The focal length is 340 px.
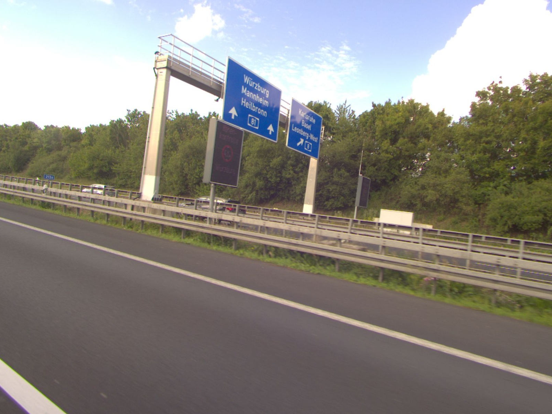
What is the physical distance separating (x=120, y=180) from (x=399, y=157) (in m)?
39.6

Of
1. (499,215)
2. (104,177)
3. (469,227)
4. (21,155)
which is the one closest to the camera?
(499,215)

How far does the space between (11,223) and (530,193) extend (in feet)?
101

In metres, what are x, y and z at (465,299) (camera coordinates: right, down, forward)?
(4.63, 2.17, 8.04)

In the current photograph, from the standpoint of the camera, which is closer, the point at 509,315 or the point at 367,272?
the point at 509,315

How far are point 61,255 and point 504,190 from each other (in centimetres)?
2991

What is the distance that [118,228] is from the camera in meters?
14.4

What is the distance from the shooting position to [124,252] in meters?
8.83

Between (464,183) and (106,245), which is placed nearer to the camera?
(106,245)

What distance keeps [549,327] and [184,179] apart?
41791mm

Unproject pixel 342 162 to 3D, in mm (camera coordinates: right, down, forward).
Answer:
(6353, -4087, 32237)

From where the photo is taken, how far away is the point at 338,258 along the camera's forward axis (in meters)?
9.74

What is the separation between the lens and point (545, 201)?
23.4m

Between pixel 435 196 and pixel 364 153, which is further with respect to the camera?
pixel 364 153

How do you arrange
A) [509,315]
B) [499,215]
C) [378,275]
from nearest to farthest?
1. [509,315]
2. [378,275]
3. [499,215]

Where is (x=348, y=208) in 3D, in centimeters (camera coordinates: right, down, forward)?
(713, 15, 3275)

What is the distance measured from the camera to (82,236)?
10723 mm

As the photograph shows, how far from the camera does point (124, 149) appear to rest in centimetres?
5128

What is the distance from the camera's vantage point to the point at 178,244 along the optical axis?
11.8 meters

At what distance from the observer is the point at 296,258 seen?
10.9 m

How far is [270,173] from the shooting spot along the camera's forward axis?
35741mm

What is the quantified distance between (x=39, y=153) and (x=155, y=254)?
82.0 meters

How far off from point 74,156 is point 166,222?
55723 mm
